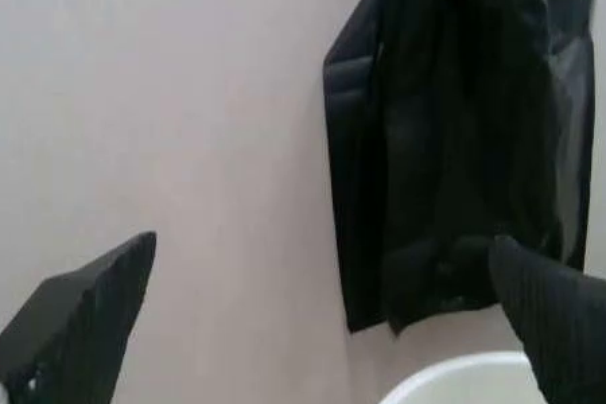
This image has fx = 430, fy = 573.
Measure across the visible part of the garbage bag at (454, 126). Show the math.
True size ≈ 30.7 cm
Opposite edges: (328, 121), (591, 133)
Apparent size = √((591 - 328)² + (133 - 121)²) = 263 px
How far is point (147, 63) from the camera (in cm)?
47.5
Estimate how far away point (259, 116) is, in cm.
49.9
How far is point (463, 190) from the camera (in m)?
0.467
